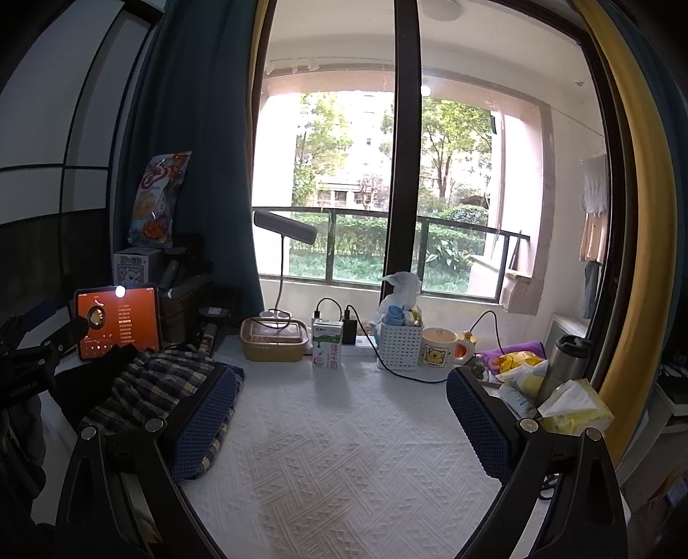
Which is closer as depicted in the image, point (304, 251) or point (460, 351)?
point (460, 351)

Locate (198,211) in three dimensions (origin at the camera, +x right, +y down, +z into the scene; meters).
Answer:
(-0.425, -0.249, 0.681)

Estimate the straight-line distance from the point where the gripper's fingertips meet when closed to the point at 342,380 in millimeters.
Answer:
454

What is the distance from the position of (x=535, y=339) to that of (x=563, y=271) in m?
0.675

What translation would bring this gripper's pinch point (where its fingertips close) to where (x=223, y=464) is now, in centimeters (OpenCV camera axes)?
(-17.3, 21.1, 17.1)

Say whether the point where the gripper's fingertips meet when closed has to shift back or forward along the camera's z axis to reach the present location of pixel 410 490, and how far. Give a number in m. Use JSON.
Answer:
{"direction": "forward", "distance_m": 0.154}

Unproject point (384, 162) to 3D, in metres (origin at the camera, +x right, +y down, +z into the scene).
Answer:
(0.343, -1.057, 1.910)

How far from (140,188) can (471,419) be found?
0.918 metres

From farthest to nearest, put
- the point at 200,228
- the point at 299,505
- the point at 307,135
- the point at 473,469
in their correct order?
the point at 307,135 → the point at 200,228 → the point at 473,469 → the point at 299,505

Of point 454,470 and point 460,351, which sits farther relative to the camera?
point 460,351

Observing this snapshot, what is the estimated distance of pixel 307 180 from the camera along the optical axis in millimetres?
2059

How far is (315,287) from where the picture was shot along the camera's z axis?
7.305ft

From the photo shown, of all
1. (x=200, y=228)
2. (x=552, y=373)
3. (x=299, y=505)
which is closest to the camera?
(x=299, y=505)

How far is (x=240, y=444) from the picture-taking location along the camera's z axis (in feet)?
1.134

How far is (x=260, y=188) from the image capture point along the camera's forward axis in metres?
2.115

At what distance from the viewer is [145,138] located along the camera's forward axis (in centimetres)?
56.9

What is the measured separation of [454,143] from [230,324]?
7.333 feet

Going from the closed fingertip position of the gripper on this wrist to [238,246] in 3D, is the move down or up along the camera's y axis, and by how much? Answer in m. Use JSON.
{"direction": "up", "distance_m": 0.157}

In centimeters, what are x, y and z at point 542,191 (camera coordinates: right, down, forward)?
(166.4, -85.4, 160.1)

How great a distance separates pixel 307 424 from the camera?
415 mm

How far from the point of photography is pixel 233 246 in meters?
0.621

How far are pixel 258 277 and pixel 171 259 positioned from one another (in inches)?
10.15

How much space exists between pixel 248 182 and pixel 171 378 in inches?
17.93

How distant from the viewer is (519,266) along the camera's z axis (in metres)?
2.006

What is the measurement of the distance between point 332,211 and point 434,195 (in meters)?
0.884

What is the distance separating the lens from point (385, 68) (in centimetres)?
145.5

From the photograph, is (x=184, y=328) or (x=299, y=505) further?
(x=184, y=328)
